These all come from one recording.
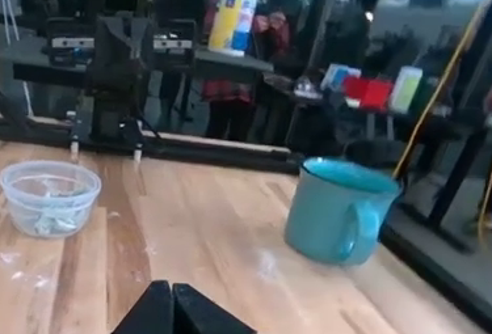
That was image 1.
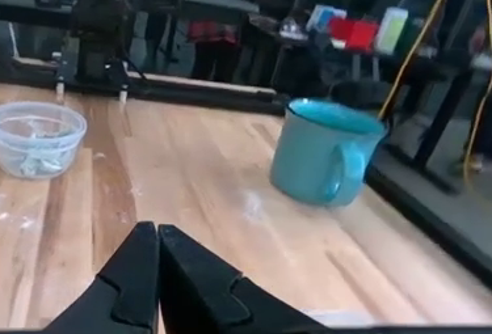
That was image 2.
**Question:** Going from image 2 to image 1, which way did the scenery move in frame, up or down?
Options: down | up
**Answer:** down

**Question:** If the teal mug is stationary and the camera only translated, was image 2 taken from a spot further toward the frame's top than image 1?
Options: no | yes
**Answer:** no

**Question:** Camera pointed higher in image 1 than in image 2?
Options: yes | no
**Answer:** yes

